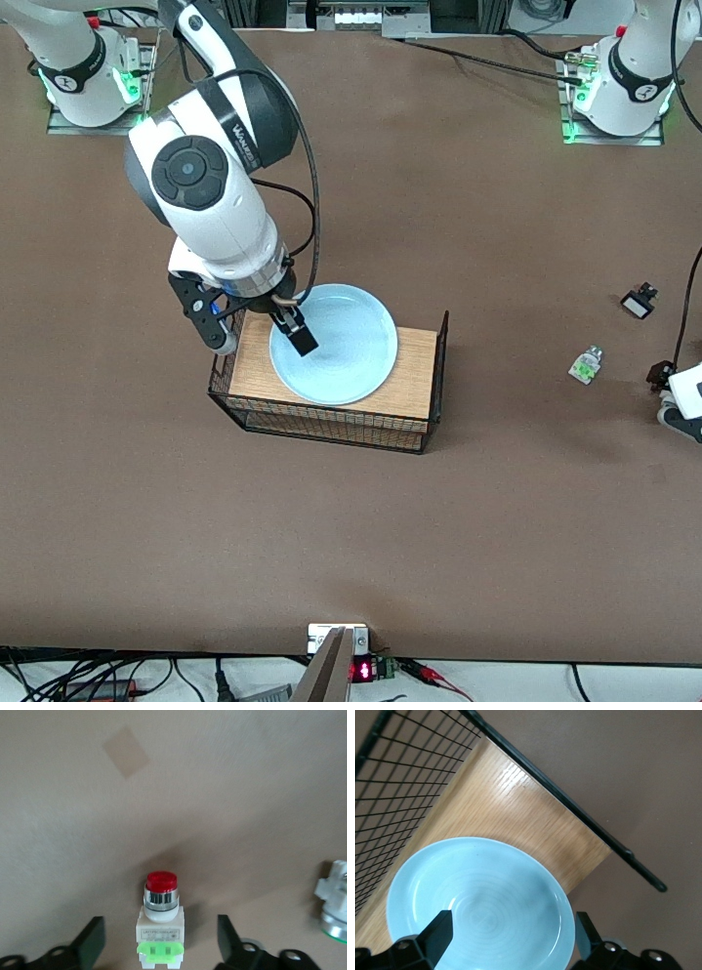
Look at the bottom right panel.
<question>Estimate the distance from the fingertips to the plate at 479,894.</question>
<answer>2.4 in.</answer>
